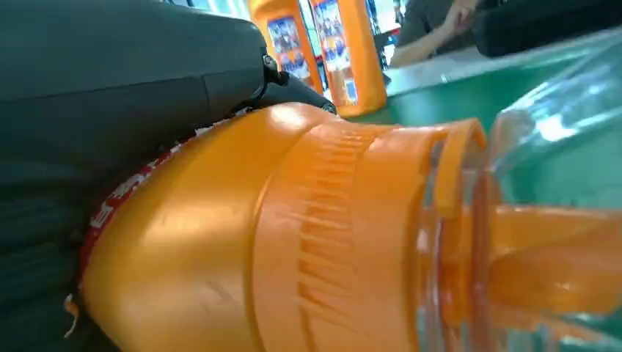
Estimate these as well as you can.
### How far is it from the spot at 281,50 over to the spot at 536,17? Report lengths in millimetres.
roughly 512 mm

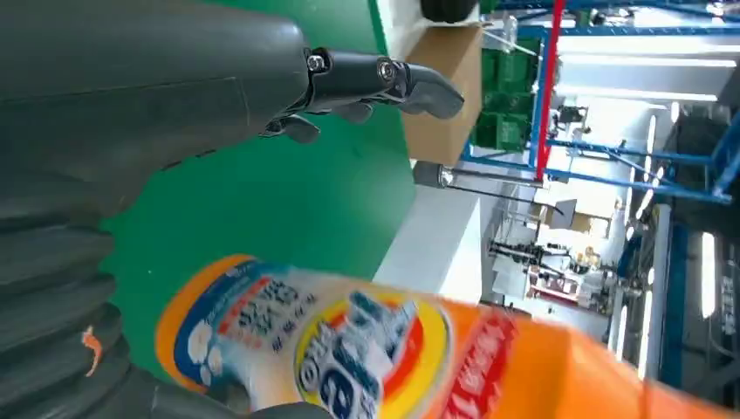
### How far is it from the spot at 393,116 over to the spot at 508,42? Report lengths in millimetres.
roughly 496 mm

